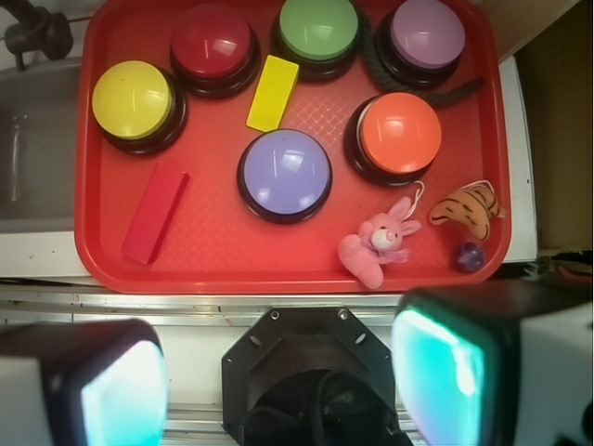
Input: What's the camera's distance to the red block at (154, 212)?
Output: I'd say 28.2cm.
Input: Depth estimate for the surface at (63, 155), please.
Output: Approximately 30.4cm.
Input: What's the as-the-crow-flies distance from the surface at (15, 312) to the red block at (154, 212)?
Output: About 18.6cm.
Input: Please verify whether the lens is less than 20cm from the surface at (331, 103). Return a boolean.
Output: false
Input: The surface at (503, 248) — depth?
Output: Approximately 30.2cm.
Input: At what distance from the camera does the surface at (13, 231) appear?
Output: The depth is 29.7cm.
